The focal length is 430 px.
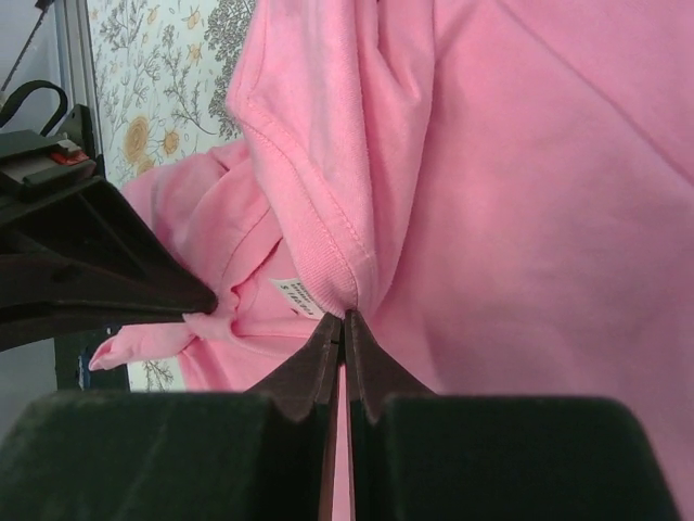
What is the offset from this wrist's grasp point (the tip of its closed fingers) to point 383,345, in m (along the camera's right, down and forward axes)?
(0.017, 0.017, 0.042)

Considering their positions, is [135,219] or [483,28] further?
[135,219]

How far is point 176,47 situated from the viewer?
32.8cm

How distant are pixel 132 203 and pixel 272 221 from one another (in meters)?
0.124

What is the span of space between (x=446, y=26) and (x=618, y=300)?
0.423ft

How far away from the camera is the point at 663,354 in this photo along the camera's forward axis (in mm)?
132

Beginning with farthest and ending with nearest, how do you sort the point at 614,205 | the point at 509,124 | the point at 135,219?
the point at 135,219 → the point at 509,124 → the point at 614,205

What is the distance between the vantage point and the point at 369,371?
0.298ft

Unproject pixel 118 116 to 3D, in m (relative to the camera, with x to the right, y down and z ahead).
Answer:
(-0.204, -0.132, 0.377)

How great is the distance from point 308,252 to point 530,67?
11.3 centimetres

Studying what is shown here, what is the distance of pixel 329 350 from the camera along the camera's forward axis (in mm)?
105

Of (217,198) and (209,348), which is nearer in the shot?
(217,198)

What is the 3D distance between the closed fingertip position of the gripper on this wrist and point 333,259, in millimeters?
22

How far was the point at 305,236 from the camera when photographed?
147mm

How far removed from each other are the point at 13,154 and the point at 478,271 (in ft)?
0.583

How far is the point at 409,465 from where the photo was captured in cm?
3.1

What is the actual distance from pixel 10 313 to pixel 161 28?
0.292 meters

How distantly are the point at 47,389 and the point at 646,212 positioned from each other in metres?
0.500

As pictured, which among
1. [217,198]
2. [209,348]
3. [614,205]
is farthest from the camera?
[209,348]

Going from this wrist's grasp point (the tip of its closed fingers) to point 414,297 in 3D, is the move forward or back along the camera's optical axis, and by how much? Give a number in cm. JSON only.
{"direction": "forward", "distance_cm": 3.5}

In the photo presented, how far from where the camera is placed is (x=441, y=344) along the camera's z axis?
6.88 inches

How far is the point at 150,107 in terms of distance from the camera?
34.3 cm

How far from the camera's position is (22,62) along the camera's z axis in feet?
1.886

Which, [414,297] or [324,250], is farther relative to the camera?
[414,297]

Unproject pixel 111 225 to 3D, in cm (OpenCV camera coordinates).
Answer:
(-11.0, -1.9, 19.7)

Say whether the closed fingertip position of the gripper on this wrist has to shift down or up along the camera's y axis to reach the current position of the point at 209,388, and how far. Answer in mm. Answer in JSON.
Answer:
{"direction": "down", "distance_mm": 54}

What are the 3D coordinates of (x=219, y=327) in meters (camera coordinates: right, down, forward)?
(-0.064, 0.031, 0.213)
